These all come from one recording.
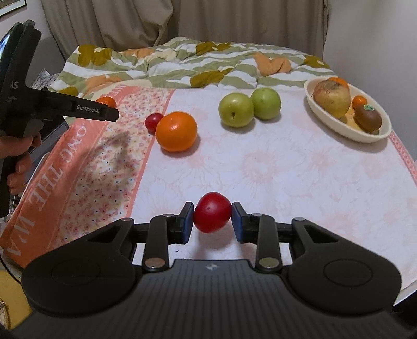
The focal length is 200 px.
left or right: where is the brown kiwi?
right
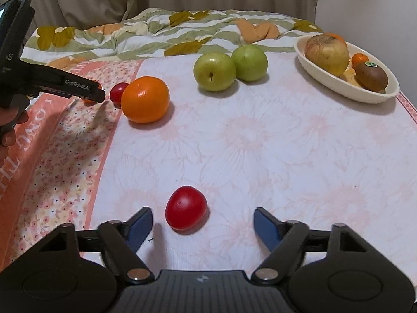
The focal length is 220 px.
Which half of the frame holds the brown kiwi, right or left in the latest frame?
right
